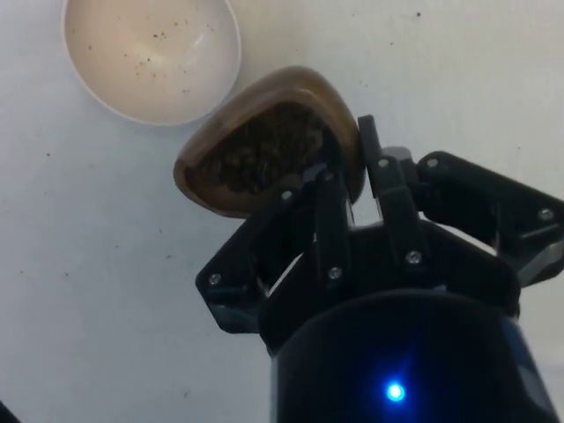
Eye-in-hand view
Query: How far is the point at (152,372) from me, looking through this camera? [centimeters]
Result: 64.7 cm
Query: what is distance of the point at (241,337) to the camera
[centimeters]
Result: 61.1 cm
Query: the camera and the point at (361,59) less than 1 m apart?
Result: yes
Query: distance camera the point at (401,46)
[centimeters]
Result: 42.0 cm
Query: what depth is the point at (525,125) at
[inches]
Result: 18.1 in
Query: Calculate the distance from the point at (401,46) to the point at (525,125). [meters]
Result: 0.133 m
